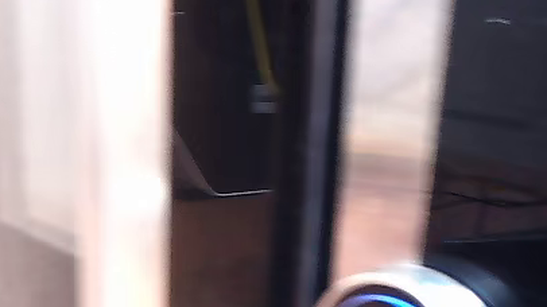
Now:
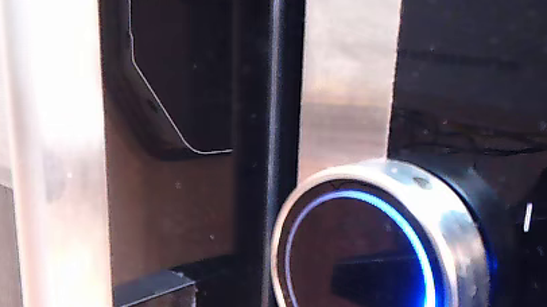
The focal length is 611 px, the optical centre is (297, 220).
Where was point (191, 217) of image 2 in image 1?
[234, 294]
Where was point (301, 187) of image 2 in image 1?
[340, 286]
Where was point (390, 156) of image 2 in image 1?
[422, 264]
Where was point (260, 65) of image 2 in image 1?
[303, 168]
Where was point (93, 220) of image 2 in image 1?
[150, 302]
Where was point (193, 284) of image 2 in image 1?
out of view
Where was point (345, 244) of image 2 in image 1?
out of view
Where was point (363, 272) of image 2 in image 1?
out of view
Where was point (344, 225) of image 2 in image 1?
out of view
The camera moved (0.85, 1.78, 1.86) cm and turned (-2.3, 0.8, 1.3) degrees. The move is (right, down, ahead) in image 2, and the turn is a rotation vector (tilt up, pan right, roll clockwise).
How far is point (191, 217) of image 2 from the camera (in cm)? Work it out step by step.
Match in image 1: (234, 294)
Lens distortion: small
Without the rotation = (234, 294) rotated by (2.3, -0.8, -1.3) degrees = (227, 271)
Shift in y = 271 - 217 = 54 px
Pixels from centre = 271 - 220 = 51 px
Depth = (focal length * move down - pixels from centre * move ahead) / shift = (611 * 1.78 - 51 * 1.86) / 54 = (1087.58 - 94.86) / 54 = 992.72 / 54 = 18.4 cm
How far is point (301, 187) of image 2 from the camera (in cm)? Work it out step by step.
Match in image 1: (340, 286)
Lens distortion: small
Without the rotation = (340, 286) rotated by (2.3, -0.8, -1.3) degrees = (333, 260)
Shift in y = 260 - 187 = 73 px
Pixels from centre = 260 - 220 = 40 px
Depth = (focal length * move down - pixels from centre * move ahead) / shift = (611 * 1.78 - 40 * 1.86) / 73 = (1087.58 - 74.4) / 73 = 1013.18 / 73 = 13.9 cm
